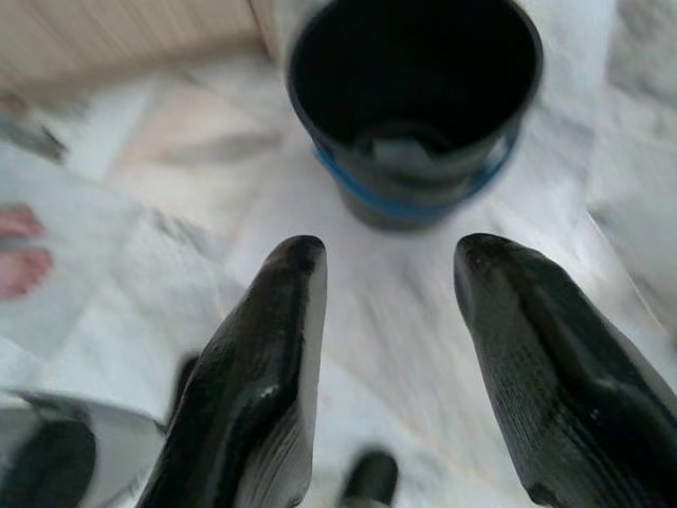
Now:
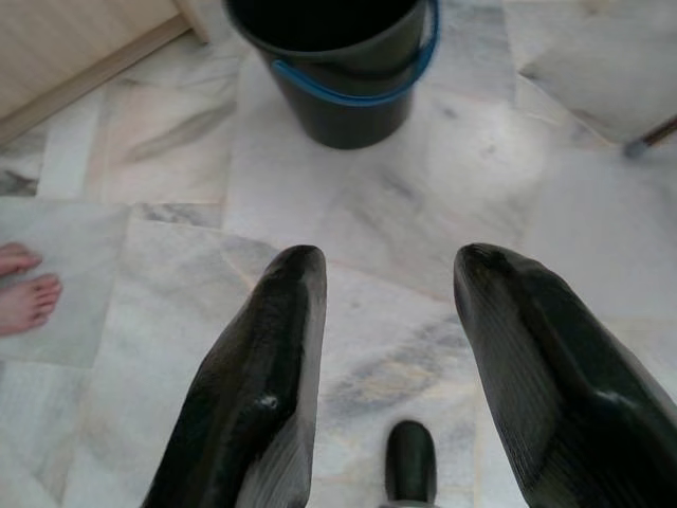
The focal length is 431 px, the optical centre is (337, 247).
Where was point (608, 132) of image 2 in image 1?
[663, 311]
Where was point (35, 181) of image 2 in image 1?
[67, 150]
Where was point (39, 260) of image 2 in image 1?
[41, 232]
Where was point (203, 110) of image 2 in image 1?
[248, 134]
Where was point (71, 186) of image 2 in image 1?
[96, 166]
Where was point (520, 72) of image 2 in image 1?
[589, 208]
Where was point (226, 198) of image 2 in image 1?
[239, 235]
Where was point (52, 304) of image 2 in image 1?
[35, 282]
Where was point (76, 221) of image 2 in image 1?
[89, 204]
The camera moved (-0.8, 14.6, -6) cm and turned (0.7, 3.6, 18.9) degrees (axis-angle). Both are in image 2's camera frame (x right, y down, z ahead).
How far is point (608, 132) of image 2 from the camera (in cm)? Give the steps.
In image 1: (663, 311)
Lens distortion: small
Corrected for the turn = (663, 311) rotated by (-0.7, -3.6, -18.9) degrees = (627, 213)
Parallax in y = 213 − 132 = 81 px
Pixels from centre = 213 − 247 = -34 px
Depth = (focal length × move down − pixels from centre × move ahead) / parallax = (431 × 14.6 − (-34) × (-6)) / 81 = (6292.6 − 204) / 81 = 6088.6 / 81 = 75.2 cm
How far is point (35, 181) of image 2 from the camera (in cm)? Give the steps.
In image 1: (67, 150)
Lens distortion: small
Corrected for the turn = (67, 150) rotated by (-0.7, -3.6, -18.9) degrees = (11, 252)
Parallax in y = 252 − 181 = 71 px
Pixels from centre = 252 − 247 = 5 px
Depth = (focal length × move down − pixels from centre × move ahead) / parallax = (431 × 14.6 − 5 × (-6)) / 71 = (6292.6 − (-30)) / 71 = 6322.6 / 71 = 89.1 cm
